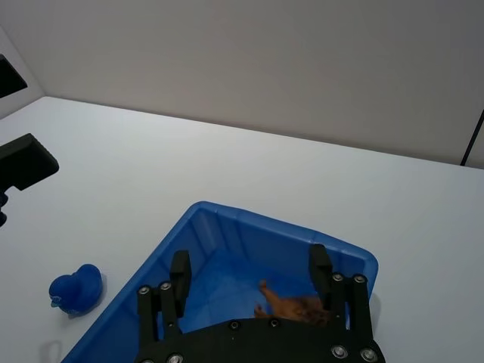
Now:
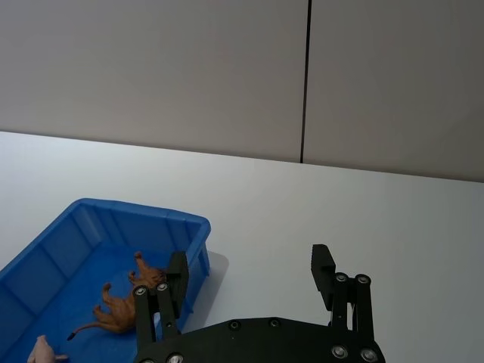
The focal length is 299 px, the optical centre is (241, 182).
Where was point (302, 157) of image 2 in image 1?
[466, 158]
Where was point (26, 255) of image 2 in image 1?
[146, 272]
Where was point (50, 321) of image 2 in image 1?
hidden
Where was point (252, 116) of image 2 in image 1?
[405, 100]
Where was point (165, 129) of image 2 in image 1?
[281, 112]
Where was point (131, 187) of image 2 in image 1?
[242, 181]
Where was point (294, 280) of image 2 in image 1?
out of view
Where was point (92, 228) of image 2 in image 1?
[209, 234]
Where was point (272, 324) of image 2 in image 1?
on the gripper
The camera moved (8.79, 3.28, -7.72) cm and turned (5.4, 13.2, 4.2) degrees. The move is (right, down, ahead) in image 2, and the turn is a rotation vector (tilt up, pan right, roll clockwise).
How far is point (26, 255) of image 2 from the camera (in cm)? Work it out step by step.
Match in image 1: (146, 272)
Lens distortion: small
Corrected for the turn = (146, 272) rotated by (-5.4, -13.2, -4.2) degrees = (67, 326)
Shift in y = 326 - 255 = 71 px
Pixels from centre = 326 - 182 = 144 px
Depth = (focal length * move down - pixels from centre * move ahead) / shift = (299 * 3.28 - 144 * (-7.72)) / 71 = (980.72 - (-1111.68)) / 71 = 2092.4 / 71 = 29.5 cm
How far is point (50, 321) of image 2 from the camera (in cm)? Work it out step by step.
Match in image 1: hidden, so can't triangulate
Depth by eye ~ 31.3 cm
